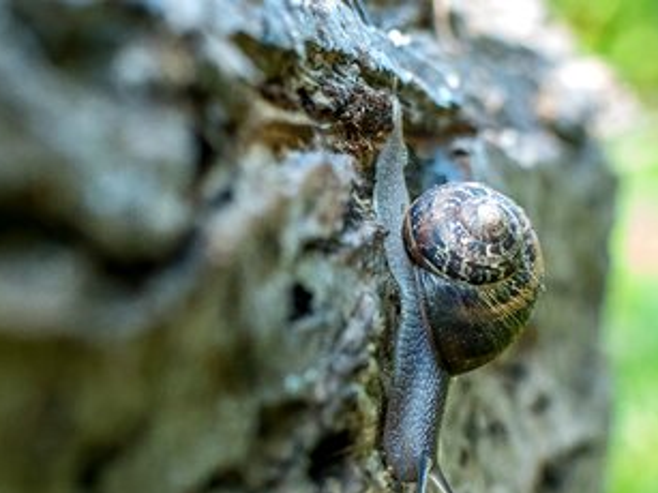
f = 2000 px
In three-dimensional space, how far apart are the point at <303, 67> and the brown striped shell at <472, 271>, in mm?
Best guess: 55 millimetres.

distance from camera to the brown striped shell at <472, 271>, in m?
About 0.332 metres from the camera.

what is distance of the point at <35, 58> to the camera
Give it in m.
It's about 0.240 metres away.

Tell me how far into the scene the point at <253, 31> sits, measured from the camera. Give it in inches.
Depth: 10.9 inches.

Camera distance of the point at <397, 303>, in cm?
About 31.5 centimetres.

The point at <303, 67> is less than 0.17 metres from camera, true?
No.

